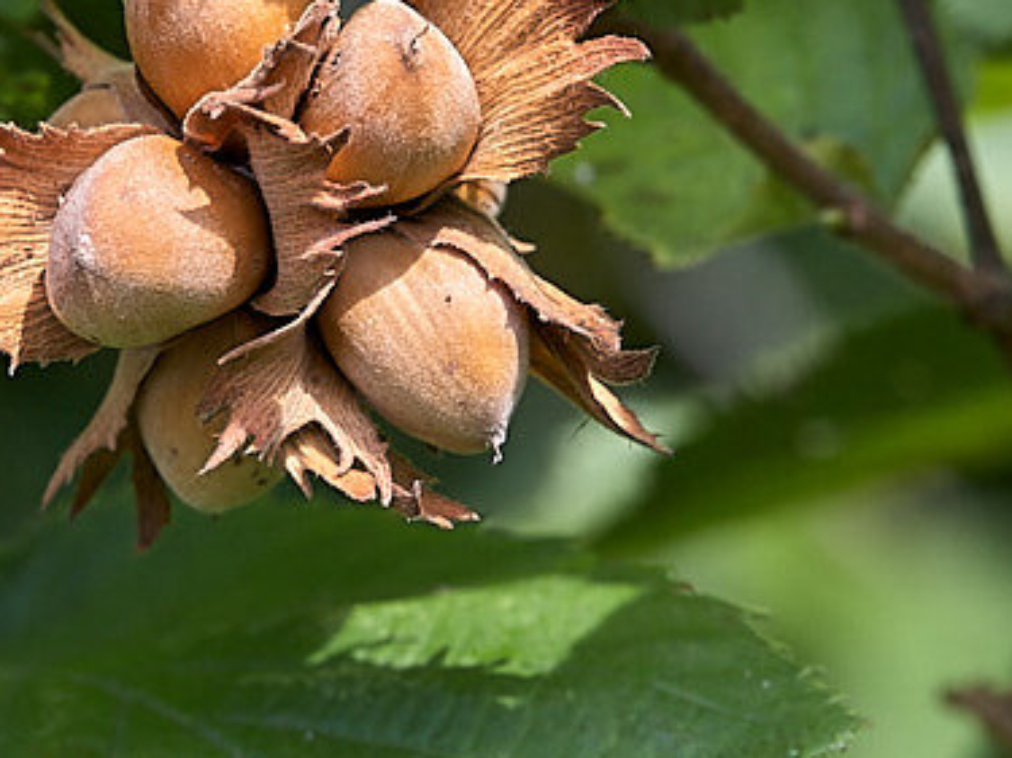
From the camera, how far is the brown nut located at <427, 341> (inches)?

10.2 in.

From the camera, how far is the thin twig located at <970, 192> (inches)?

12.8 in.

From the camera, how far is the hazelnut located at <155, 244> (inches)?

10.2 in.

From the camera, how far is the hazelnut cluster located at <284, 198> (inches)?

10.3 in.

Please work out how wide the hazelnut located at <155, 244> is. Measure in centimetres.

1.6 cm.

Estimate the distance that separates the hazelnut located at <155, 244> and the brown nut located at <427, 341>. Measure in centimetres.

2.0 cm.

